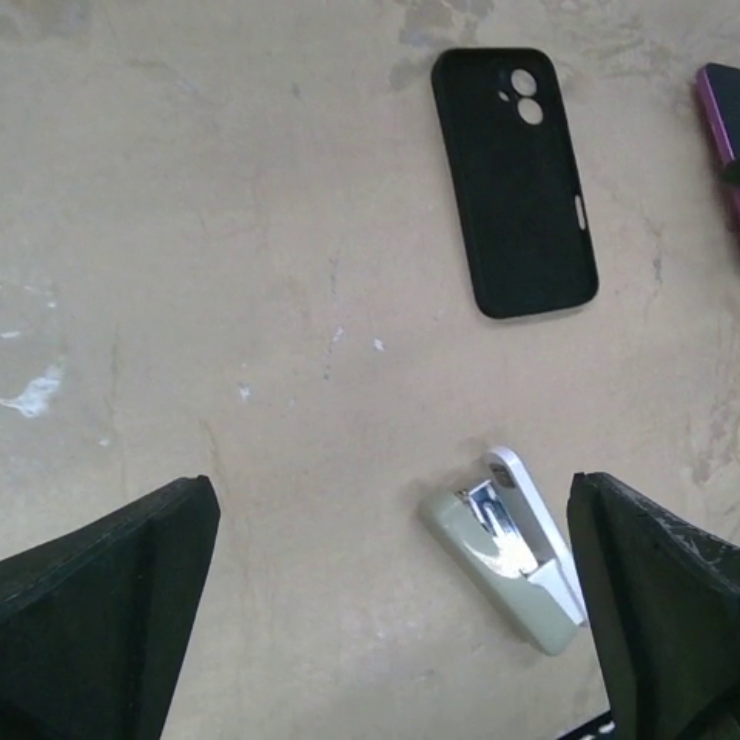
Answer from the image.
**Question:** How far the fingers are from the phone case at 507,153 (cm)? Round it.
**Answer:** approx. 27 cm

